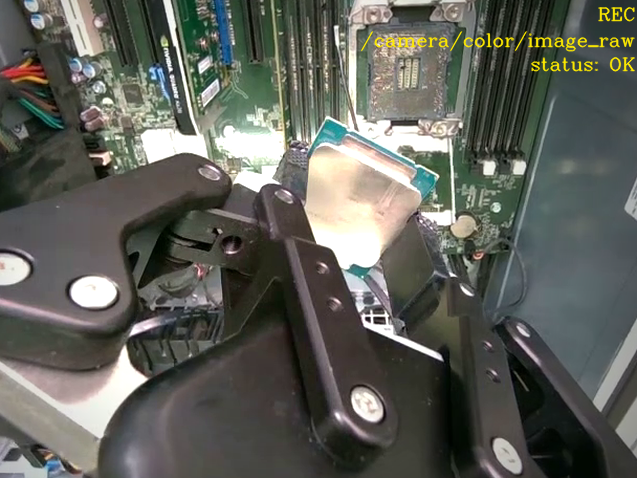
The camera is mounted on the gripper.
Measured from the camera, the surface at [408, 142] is 28 centimeters away.
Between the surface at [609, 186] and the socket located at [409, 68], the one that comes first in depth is the surface at [609, 186].
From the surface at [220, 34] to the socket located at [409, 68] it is 12 centimeters.
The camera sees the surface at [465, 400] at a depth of 8 centimeters.
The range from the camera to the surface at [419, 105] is 27 centimeters.
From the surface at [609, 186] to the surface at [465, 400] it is 19 centimeters.
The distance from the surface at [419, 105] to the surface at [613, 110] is 11 centimeters.
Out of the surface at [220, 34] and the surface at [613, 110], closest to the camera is the surface at [613, 110].
